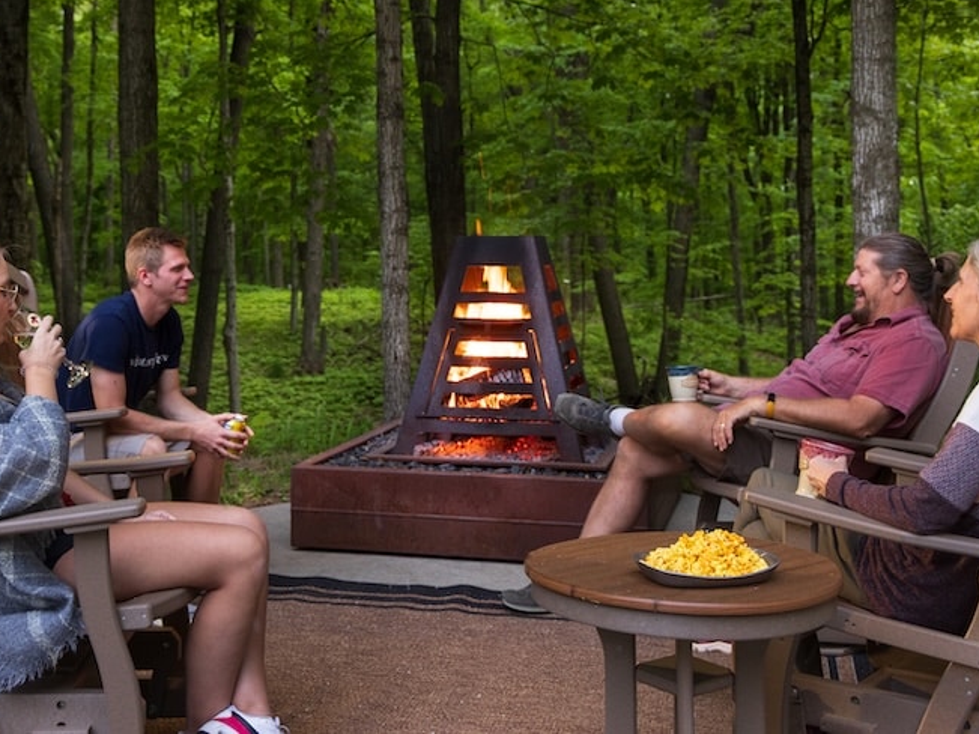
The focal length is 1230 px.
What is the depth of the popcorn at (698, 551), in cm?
253.5
